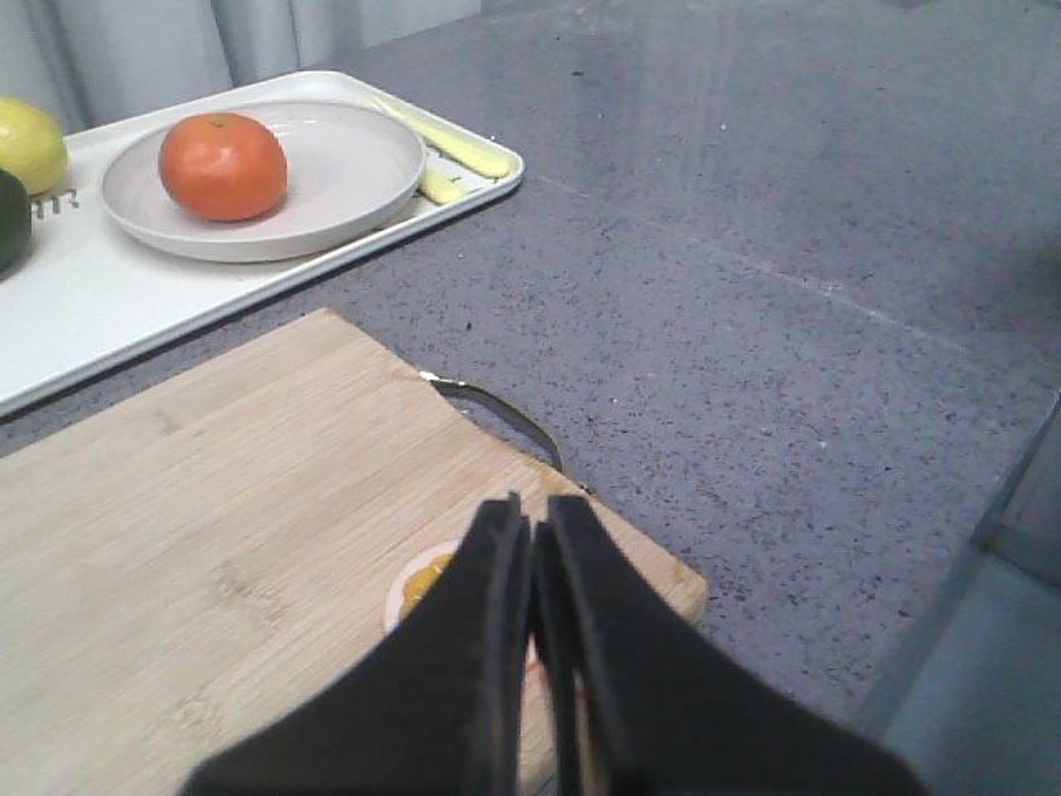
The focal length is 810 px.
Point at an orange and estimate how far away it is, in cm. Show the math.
Pixel: (222, 165)
Edge pixels: (222, 113), (222, 219)
Apparent size = 219 − 113 = 106 px
Real size ≈ 6.3 cm
Depth = focal length × real size / apparent size = 810 × 6.3 / 106 = 48.1 cm
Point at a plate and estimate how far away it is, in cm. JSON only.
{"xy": [355, 158], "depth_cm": 58.0}
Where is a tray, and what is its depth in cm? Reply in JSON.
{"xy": [93, 299], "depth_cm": 44.4}
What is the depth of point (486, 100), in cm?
67.5
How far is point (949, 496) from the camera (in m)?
0.34
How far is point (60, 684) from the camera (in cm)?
25.8
